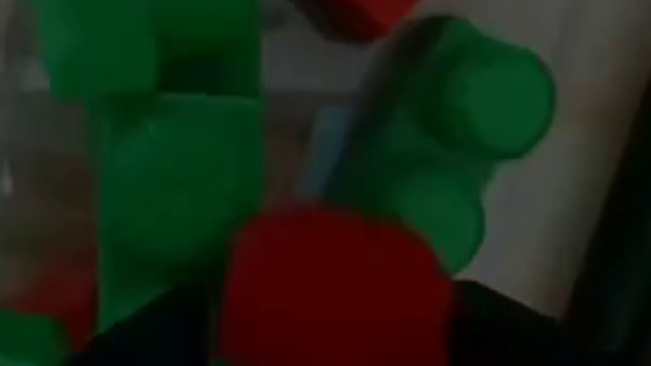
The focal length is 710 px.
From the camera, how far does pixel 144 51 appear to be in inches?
4.72

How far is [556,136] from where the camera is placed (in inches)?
8.25

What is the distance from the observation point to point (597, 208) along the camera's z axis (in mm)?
216

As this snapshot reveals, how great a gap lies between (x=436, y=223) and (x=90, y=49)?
8.6 cm

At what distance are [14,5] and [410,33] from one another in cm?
10.4

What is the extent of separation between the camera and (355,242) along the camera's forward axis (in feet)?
0.364

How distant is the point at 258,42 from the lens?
13.6cm

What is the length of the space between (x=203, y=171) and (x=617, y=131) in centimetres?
14.0

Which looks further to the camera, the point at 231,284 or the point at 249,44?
the point at 249,44

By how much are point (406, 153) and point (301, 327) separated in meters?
0.077

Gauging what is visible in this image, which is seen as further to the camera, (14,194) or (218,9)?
(14,194)

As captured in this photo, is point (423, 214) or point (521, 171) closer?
point (423, 214)

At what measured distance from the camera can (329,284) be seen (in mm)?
106

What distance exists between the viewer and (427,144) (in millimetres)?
170

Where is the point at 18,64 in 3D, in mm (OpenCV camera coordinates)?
(-79, -31, 176)

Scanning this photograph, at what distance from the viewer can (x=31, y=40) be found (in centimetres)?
17.6

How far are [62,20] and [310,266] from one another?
5.9 cm

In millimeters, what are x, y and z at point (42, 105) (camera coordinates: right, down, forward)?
(-74, -20, 179)

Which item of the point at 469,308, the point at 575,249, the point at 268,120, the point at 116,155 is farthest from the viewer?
the point at 575,249

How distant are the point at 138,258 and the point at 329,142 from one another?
0.085 metres

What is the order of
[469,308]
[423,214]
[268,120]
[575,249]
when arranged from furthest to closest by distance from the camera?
1. [575,249]
2. [268,120]
3. [423,214]
4. [469,308]

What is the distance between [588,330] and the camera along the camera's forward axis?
0.215 meters

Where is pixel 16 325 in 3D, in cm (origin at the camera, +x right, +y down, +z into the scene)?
(-6.1, 2.8, 13.4)
